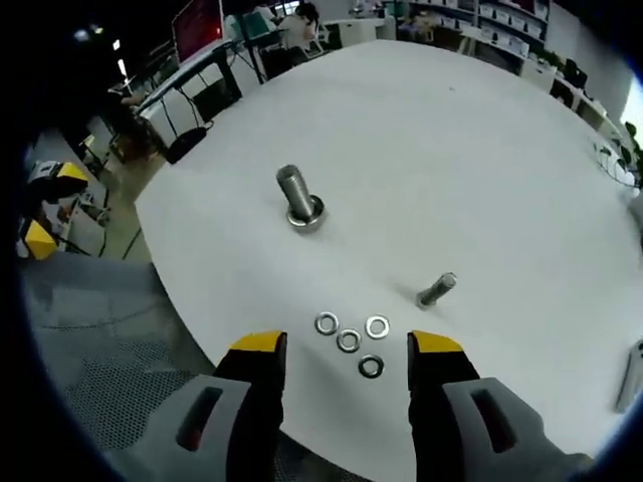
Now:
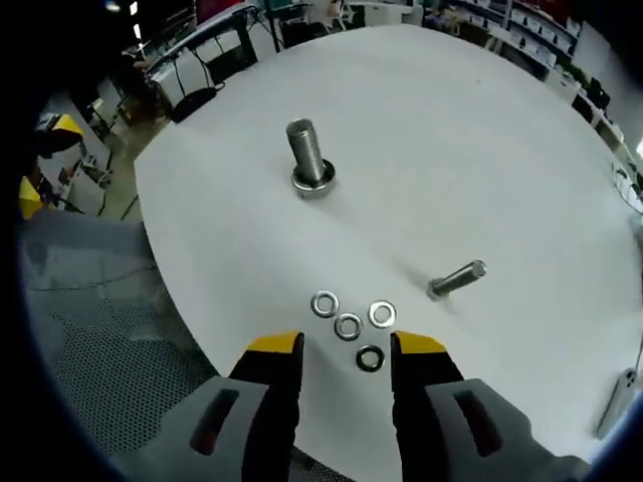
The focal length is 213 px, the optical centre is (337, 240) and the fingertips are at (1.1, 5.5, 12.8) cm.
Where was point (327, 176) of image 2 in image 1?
[317, 210]
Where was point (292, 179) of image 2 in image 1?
[287, 216]
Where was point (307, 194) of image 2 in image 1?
[302, 229]
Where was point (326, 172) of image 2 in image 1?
[315, 207]
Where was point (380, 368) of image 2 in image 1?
[380, 375]
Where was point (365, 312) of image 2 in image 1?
[362, 327]
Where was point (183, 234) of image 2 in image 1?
[192, 271]
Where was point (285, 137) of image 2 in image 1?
[276, 181]
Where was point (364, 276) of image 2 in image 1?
[358, 296]
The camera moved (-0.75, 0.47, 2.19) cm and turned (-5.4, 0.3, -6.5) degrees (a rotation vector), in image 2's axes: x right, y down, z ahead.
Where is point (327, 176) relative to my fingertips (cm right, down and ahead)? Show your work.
In image 1: (317, 210)
Lens distortion: too large to triangulate
Depth by eye ≈ 16.6 cm
Right of the camera ≈ -0.9 cm
Down from the camera ≈ -5.2 cm
From the fingertips = (right, down, depth) - fingertips = (-0.9, -5.2, 16.6) - (1.1, 5.5, 12.8) = (-2.0, -10.7, 3.8) cm
Between the fingers? no
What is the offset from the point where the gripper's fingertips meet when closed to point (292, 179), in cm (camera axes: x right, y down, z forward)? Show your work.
In image 1: (287, 216)
Lens distortion: too large to triangulate
Depth by eye ≈ 16.8 cm
Right of the camera ≈ -3.7 cm
Down from the camera ≈ -5.1 cm
From the fingertips = (right, down, depth) - fingertips = (-3.7, -5.1, 16.8) - (1.1, 5.5, 12.8) = (-4.8, -10.6, 4.0) cm
Between the fingers? no
